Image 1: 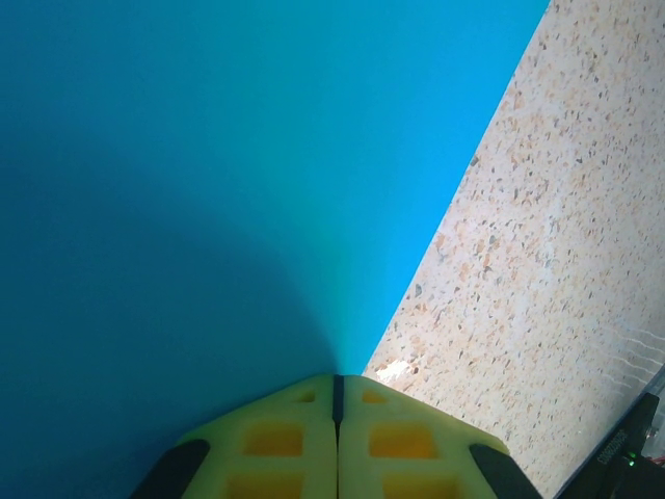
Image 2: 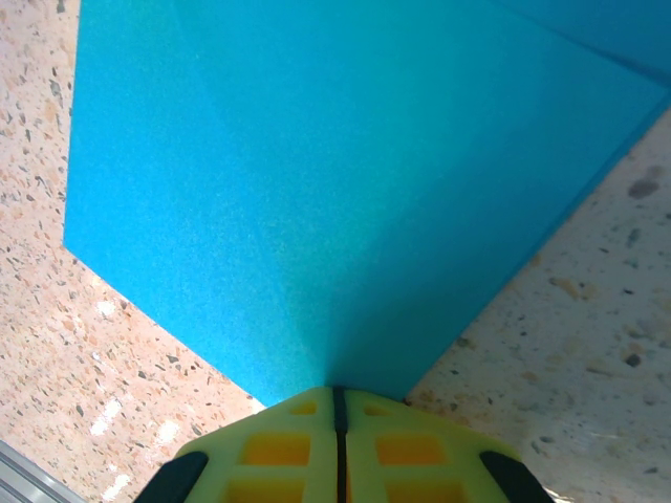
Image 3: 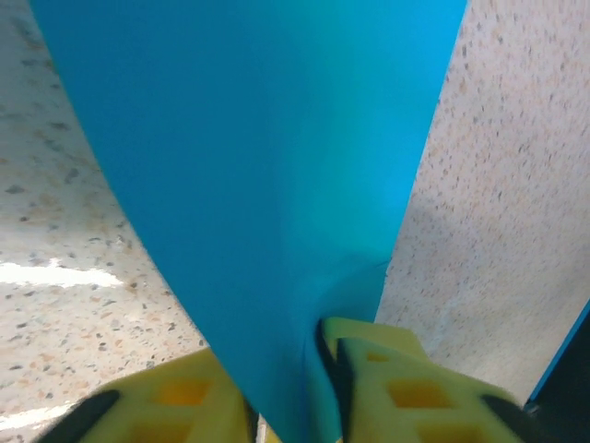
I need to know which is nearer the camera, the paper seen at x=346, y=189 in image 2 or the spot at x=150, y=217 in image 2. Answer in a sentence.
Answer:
The paper seen at x=346, y=189 in image 2 and the spot at x=150, y=217 in image 2 differ in depth, and the closer of them is the paper seen at x=346, y=189 in image 2.
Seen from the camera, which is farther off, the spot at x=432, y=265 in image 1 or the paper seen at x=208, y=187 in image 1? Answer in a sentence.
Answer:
From the camera's viewpoint, the farther of the spot at x=432, y=265 in image 1 and the paper seen at x=208, y=187 in image 1 is the spot at x=432, y=265 in image 1.
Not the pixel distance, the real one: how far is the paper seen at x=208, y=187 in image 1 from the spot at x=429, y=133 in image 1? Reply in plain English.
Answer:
Straight-line distance, the paper seen at x=208, y=187 in image 1 to the spot at x=429, y=133 in image 1: 51 millimetres.
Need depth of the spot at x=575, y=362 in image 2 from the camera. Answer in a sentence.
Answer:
Along the camera's viewing axis, the spot at x=575, y=362 in image 2 is 67 millimetres out.
